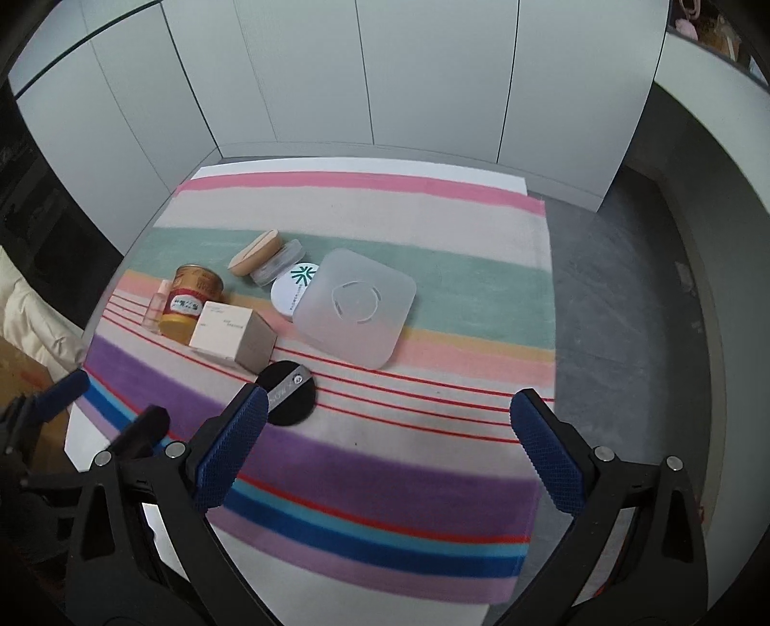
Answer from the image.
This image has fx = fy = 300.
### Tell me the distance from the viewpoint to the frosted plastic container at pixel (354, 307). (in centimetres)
22 cm

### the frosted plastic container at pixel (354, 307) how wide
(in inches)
3 in

